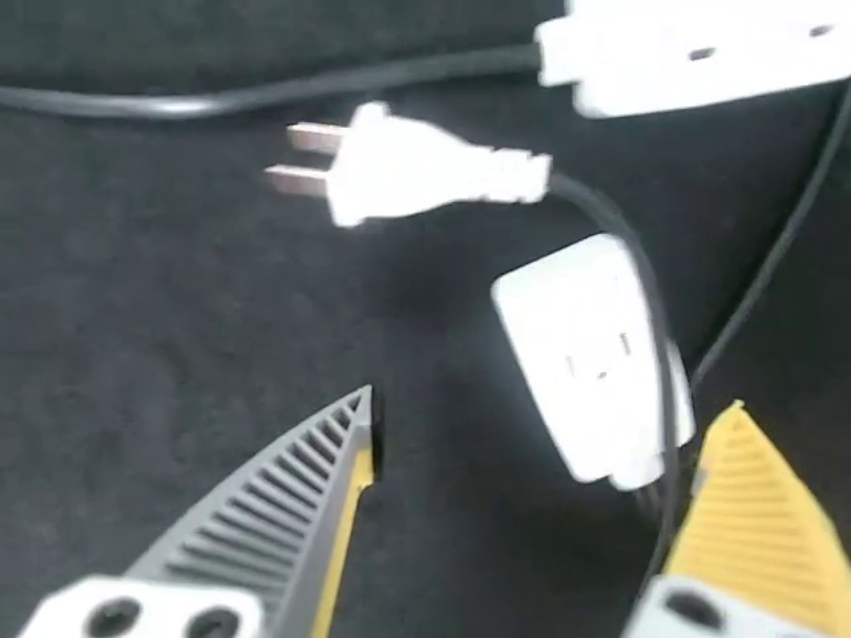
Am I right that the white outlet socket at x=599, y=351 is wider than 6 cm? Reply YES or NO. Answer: NO
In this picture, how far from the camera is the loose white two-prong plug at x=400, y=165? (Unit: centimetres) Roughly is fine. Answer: Depth: 12 cm.
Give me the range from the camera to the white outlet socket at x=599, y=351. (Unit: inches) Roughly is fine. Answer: Looks like 5 in.
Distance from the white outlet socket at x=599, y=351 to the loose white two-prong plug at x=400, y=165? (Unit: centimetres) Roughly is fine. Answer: 6 cm
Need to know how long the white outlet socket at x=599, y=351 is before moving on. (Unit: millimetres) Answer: 59 mm or so.
